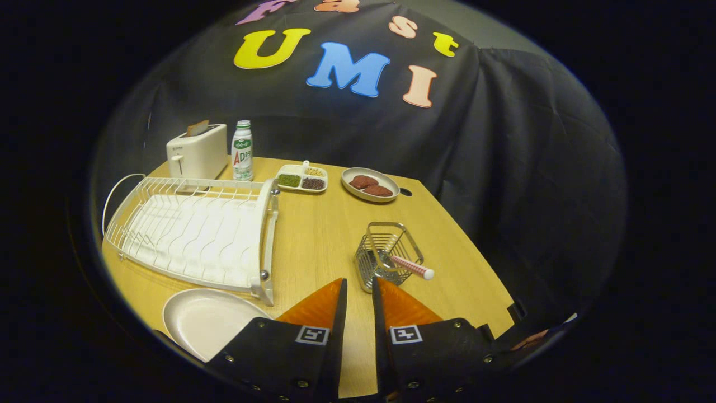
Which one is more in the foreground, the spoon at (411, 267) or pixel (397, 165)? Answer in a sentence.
In this photo, of the spoon at (411, 267) and pixel (397, 165), the one closer to the camera is the spoon at (411, 267).
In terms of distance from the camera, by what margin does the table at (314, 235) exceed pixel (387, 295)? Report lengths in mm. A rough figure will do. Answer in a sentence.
The difference in camera distance, the table at (314, 235) minus pixel (387, 295), is 247 millimeters.
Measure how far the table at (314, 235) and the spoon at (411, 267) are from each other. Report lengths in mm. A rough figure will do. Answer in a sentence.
Going straight from the table at (314, 235) to the spoon at (411, 267) covers 220 millimeters.
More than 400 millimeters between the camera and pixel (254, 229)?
no
